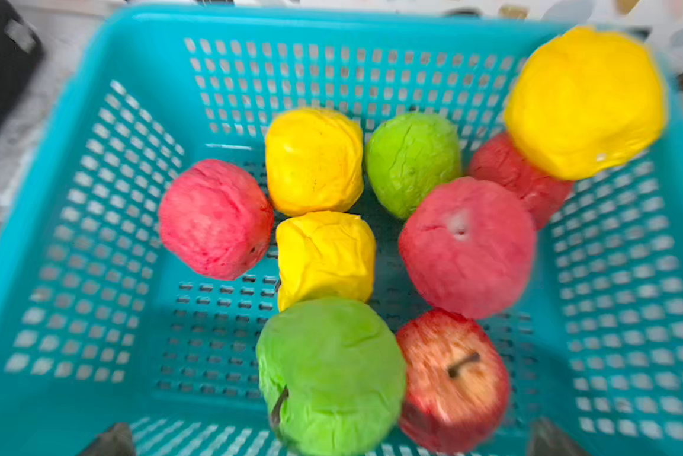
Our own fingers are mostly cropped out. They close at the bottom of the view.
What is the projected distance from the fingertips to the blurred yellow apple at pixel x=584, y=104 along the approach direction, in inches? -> 5.8 inches
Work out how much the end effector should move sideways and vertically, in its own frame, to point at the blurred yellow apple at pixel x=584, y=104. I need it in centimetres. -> right 12.9 centimetres; up 4.4 centimetres
